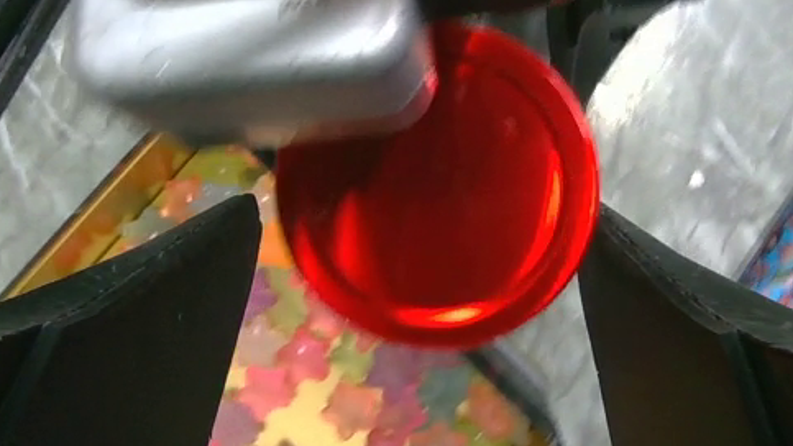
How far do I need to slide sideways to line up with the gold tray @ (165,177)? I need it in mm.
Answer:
Left by 101 millimetres.
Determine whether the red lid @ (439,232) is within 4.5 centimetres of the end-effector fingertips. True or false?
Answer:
True.
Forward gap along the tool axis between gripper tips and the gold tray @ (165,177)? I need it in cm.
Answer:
Approx. 6.6 centimetres.
